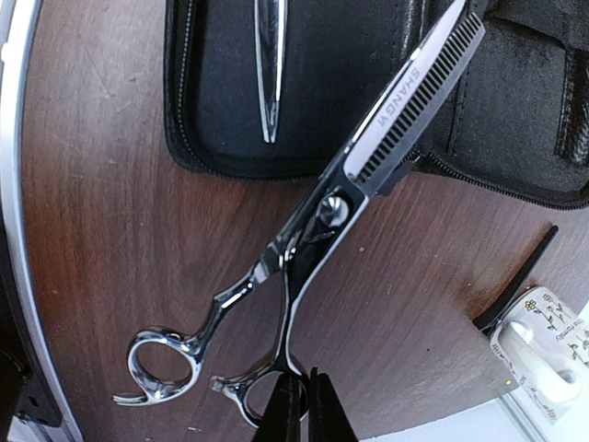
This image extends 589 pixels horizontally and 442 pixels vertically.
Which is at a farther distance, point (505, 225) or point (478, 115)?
point (505, 225)

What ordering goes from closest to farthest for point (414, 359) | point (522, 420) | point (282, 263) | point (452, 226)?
1. point (282, 263)
2. point (452, 226)
3. point (414, 359)
4. point (522, 420)

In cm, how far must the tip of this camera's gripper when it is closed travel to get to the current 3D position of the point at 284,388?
1.5

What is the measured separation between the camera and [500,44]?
0.327 feet

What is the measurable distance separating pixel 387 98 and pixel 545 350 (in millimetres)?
266

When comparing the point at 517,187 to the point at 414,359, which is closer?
the point at 517,187

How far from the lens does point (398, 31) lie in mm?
103

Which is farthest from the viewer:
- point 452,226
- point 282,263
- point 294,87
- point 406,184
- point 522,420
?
point 522,420

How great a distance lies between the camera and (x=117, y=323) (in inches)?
5.69

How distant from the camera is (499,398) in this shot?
0.496m

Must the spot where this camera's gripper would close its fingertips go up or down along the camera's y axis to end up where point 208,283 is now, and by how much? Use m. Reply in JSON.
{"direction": "up", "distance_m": 0.023}

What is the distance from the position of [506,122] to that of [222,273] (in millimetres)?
150

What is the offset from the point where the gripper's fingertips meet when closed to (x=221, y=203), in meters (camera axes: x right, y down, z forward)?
(-0.034, -0.061, 0.037)

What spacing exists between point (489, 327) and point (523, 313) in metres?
0.041

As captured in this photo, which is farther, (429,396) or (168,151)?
(429,396)

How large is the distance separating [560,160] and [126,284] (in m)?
0.218

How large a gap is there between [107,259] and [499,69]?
195 mm

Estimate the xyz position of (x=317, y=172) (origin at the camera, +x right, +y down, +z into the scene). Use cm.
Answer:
(0.7, -1.8, 12.0)

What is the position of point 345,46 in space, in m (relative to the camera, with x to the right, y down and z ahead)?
(0.017, -0.064, 0.103)

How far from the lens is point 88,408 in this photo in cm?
17.4

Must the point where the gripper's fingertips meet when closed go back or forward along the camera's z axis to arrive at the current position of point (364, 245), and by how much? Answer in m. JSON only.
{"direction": "forward", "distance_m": 0.068}

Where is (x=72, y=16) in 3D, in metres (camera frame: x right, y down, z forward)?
(-0.084, -0.075, 0.077)

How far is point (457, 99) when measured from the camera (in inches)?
4.61

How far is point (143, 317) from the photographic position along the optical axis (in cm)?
14.6

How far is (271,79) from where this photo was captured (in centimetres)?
10.4

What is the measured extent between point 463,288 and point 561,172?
0.119 meters

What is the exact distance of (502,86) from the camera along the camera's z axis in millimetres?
107
